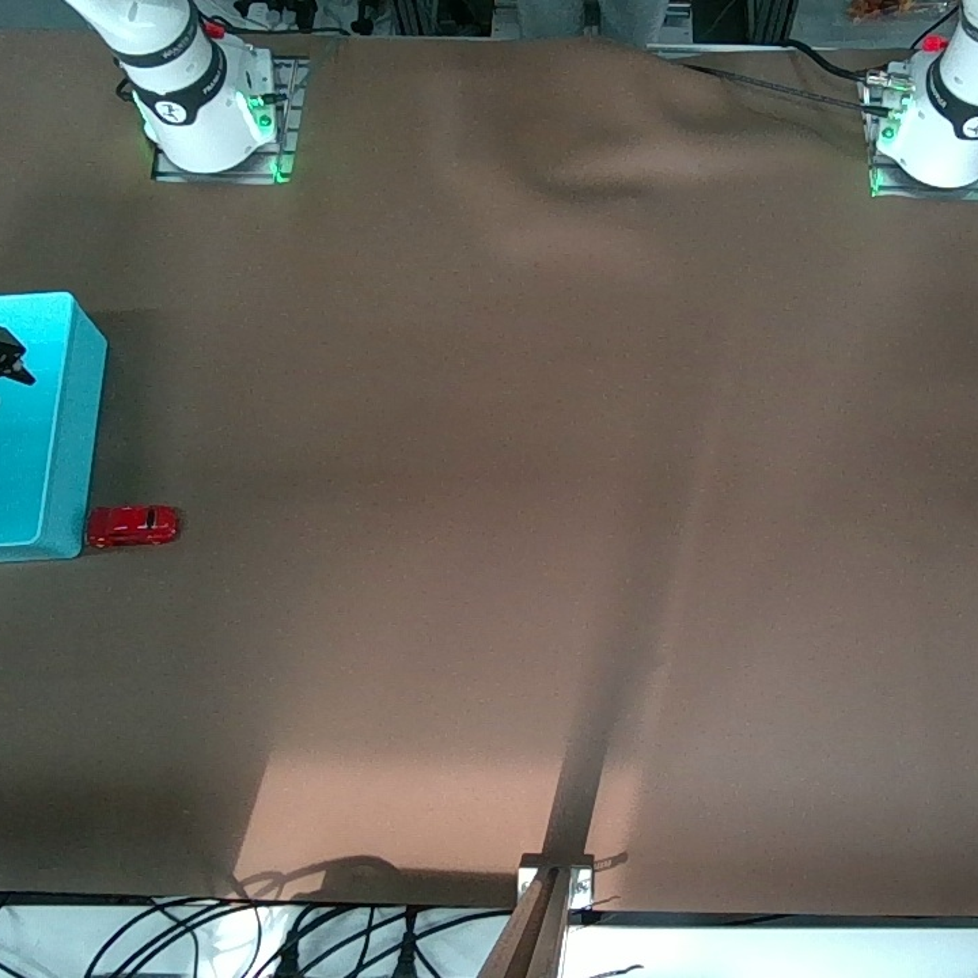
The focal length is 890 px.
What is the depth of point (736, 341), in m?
1.170
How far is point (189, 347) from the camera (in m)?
1.170
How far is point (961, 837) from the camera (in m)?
0.977
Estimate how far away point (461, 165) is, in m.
1.250
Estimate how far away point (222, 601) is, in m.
1.061
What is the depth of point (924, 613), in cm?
105.3
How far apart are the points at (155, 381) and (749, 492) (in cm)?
78.0
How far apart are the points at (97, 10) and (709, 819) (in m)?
1.150
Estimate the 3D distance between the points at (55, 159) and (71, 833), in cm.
92.0
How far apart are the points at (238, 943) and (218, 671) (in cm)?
29.1
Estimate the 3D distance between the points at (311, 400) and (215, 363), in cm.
14.1
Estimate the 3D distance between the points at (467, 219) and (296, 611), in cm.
57.9
